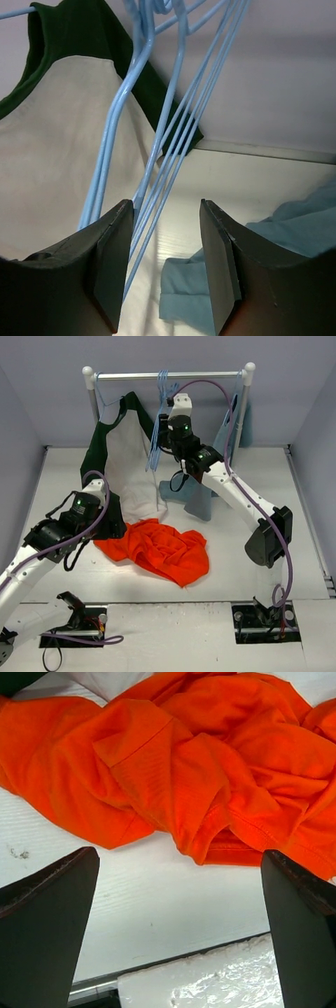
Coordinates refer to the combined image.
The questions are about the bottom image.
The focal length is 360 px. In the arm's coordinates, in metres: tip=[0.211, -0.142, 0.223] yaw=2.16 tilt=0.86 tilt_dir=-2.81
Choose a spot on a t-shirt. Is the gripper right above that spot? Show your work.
T-shirt: pixel (203, 773)
Where the gripper would land: (129, 821)
Offset right in the picture ≈ 0.052 m
Offset up in the picture ≈ 0.041 m
Picture right, in the arm's axes = (cos(yaw), sin(yaw)) = (cos(2.16), sin(2.16)) = (-0.556, 0.831)
Picture up, in the arm's axes = (-sin(yaw), cos(yaw)) = (-0.831, -0.556)
Move = offset right × picture right + offset up × picture up = 0.052 × (-0.556, 0.831) + 0.041 × (-0.831, -0.556) = (-0.063, 0.020) m
Goal = tip + move = (0.211, -0.142) + (-0.063, 0.020) = (0.148, -0.122) m
Length of the move = √((-0.063)² + 0.020²) = 0.066 m
Lined up (within 0.02 m)? 0.066 ≥ 0.02, so no
